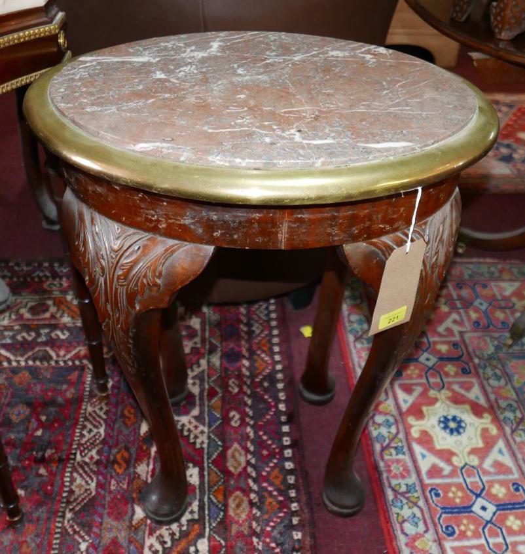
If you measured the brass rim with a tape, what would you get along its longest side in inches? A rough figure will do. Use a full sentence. The length of the brass rim is about 18 inches.
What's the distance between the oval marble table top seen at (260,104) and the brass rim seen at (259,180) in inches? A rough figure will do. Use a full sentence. As the crow flies, the oval marble table top seen at (260,104) to the brass rim seen at (259,180) is 7 inches.
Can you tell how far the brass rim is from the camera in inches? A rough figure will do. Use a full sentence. The brass rim appears at a camera distance of 36 inches.
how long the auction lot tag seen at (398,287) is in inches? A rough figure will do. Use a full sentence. The true length of the auction lot tag seen at (398,287), not its pixel size, is 5 inches.
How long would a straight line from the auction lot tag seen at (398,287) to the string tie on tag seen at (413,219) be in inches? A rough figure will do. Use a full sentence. The actual distance between the auction lot tag seen at (398,287) and the string tie on tag seen at (413,219) is close to 3 inches.
